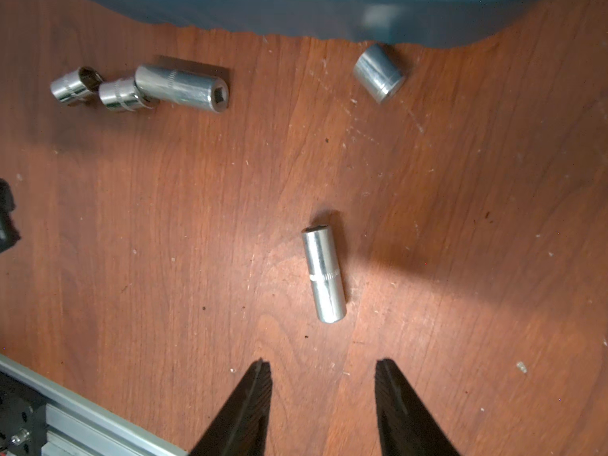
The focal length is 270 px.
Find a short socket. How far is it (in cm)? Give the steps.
Position in the image: (75, 87)
Endpoints: (55, 97), (100, 76)
Size in the image = √((100 − 55)² + (97 − 76)²) = 50 px
Actual size ≈ 3.0 cm
Depth = focal length × actual size ÷ size in the image = 270 × 3.0 ÷ 50 = 16.2 cm
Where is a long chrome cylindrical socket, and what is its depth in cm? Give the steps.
Position in the image: (317, 235)
Endpoints: (315, 226), (334, 322)
Size in the image = √((334 − 315)² + (322 − 226)²) = 98 px
Actual size ≈ 4.9 cm
Depth = focal length × actual size ÷ size in the image = 270 × 4.9 ÷ 98 = 13.5 cm
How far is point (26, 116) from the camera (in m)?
0.187
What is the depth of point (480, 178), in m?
0.127
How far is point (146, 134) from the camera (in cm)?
16.8
